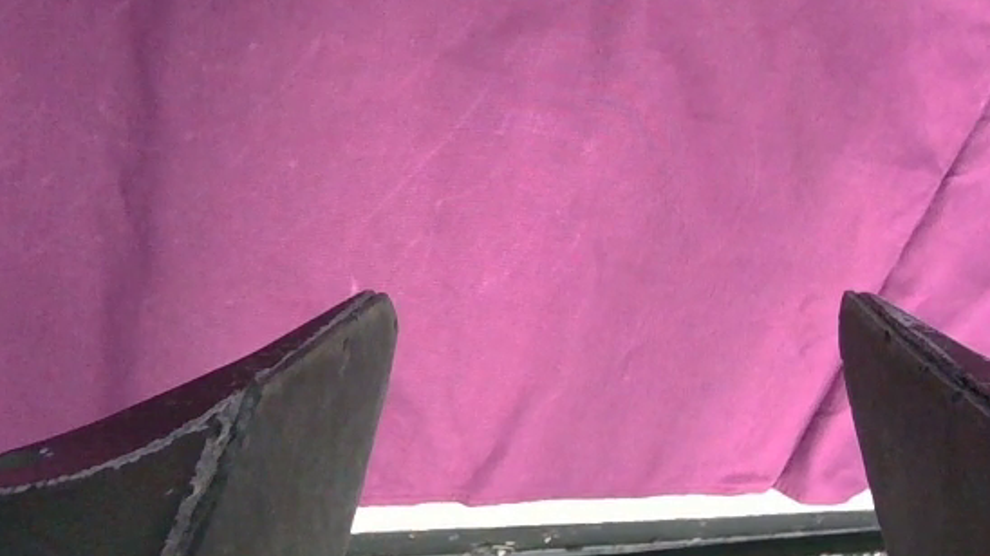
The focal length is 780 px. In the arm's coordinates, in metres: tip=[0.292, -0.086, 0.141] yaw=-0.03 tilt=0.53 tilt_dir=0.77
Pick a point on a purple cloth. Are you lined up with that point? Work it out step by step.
Purple cloth: at (618, 53)
Going straight down, the gripper lands at: (468, 84)
Error right in the image ≈ 0.052 m
Error up in the image ≈ 0.005 m
Image right, in the arm's axes = (cos(yaw), sin(yaw)) = (cos(-0.03), sin(-0.03)) = (1.000, -0.030)
Image up, in the arm's axes = (-sin(yaw), cos(yaw)) = (0.030, 1.000)
Move = error right × image right + error up × image up = 0.052 × (1.000, -0.030) + 0.005 × (0.030, 1.000) = (0.052, 0.003) m
Goal = tip + move = (0.292, -0.086) + (0.052, 0.003) = (0.344, -0.083) m
Length of the move = √(0.052² + 0.003²) = 0.052 m
Lined up (within 0.02 m)? 0.052 ≥ 0.02, so no
